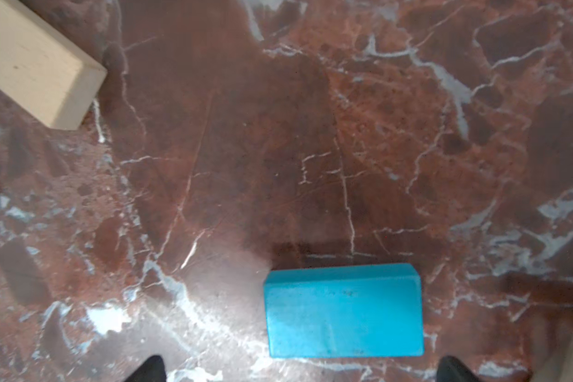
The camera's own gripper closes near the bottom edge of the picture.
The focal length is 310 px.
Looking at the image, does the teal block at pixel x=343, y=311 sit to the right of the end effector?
Yes

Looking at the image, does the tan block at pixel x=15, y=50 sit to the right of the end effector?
No

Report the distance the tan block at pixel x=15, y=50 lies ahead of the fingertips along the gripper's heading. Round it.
7 cm in the pointing direction.

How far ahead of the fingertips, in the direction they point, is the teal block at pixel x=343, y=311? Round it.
Something like 3 cm.

